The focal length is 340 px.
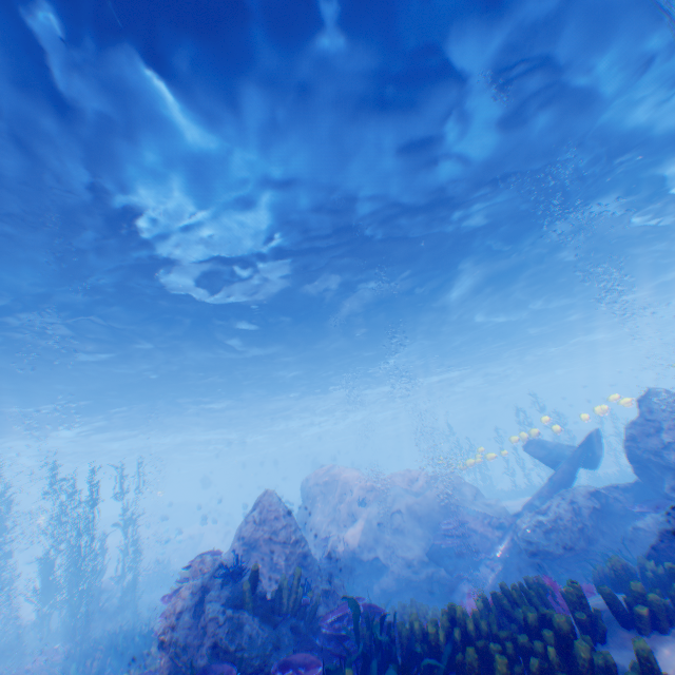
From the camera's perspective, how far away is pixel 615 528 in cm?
1069

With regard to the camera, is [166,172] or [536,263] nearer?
[166,172]

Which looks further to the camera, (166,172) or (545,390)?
(545,390)

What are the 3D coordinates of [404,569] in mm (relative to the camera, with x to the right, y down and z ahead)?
(2620, 9057, 13203)

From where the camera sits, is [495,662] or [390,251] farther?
[390,251]

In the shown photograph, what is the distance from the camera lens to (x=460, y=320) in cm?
2314

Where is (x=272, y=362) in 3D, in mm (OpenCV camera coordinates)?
(-4408, 1684, 22938)

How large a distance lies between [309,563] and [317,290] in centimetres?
1078

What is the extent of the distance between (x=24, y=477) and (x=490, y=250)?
2150 inches

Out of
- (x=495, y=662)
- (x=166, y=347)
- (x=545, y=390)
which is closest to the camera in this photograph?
(x=495, y=662)

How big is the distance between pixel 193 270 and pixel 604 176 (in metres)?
15.8

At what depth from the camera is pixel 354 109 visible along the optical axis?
330 inches

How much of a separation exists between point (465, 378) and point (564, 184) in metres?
31.7

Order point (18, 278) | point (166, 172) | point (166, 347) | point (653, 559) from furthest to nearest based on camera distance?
point (166, 347) > point (18, 278) > point (166, 172) > point (653, 559)

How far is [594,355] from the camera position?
4628 centimetres

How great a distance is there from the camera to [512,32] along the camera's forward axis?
24.8 feet

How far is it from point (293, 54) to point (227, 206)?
446cm

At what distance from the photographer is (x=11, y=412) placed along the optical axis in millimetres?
21391

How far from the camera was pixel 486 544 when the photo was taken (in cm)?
1258

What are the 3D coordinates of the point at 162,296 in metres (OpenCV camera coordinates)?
(-7.09, -1.65, 13.71)

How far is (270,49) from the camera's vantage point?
6.89 metres

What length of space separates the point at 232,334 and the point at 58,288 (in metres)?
7.59

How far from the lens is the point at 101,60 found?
21.3ft
